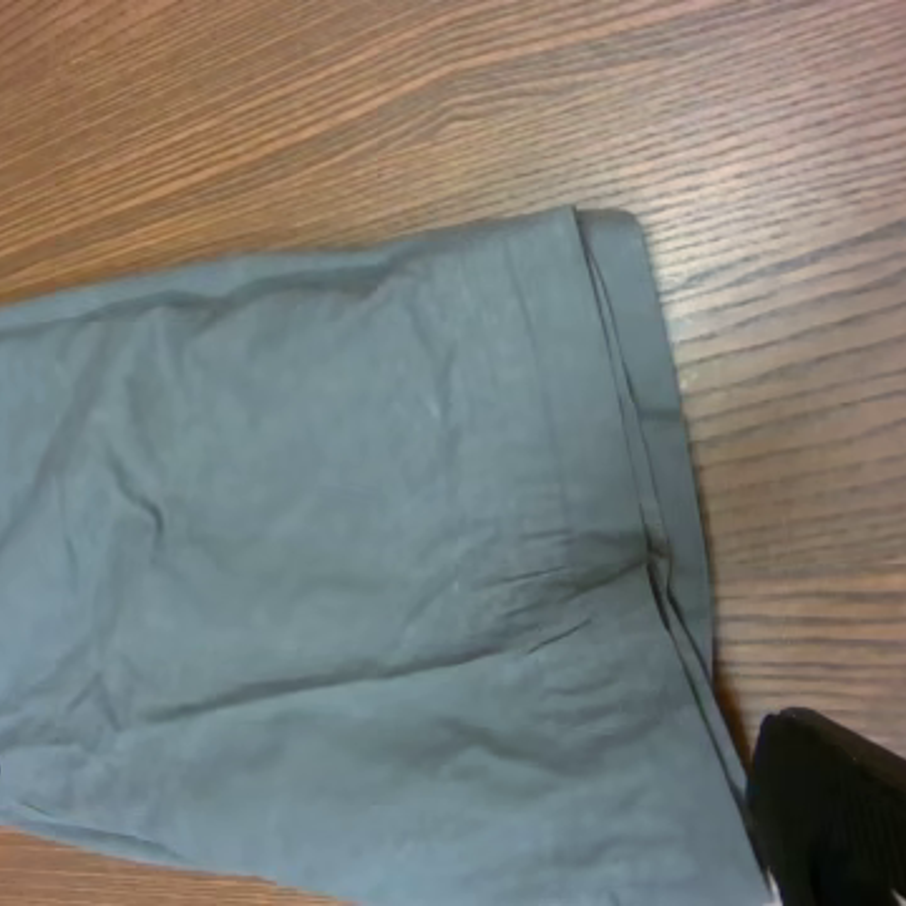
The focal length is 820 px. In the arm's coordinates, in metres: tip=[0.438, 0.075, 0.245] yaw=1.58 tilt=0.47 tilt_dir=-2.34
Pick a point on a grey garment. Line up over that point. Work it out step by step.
Grey garment: pixel (240, 514)
Going straight down, the gripper lands at: (582, 476)
Gap right in the picture ~ -0.155 m
Gap up in the picture ~ -0.026 m
Picture right, in the arm's axes = (cos(yaw), sin(yaw)) = (cos(1.58), sin(1.58)) = (-0.009, 1.000)
Picture up, in the arm's axes = (-sin(yaw), cos(yaw)) = (-1.000, -0.009)
Move = gap right * picture right + gap up * picture up = -0.155 * (-0.009, 1.000) + (-0.026) * (-1.000, -0.009) = (0.027, -0.155) m
Goal = tip + move = (0.438, 0.075) + (0.027, -0.155) = (0.465, -0.080) m
Distance to move = sqrt(0.027**2 + (-0.155)**2) = 0.157 m
Lined up already (within 0.02 m)? 0.157 >= 0.02, so no
